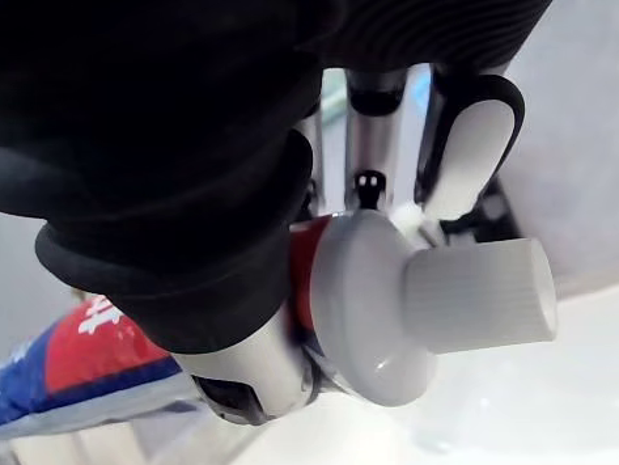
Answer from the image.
[request] Can you tell how far the spot at [267, 335] is from the camera?
[reply] The depth is 9 centimetres.
[request] Please report the distance between the lens and the spot at [334, 219].
[reply] Approximately 11 centimetres.
[request] quick q: the spot at [198, 315] under 3 centimetres from the cam?
[reply] No
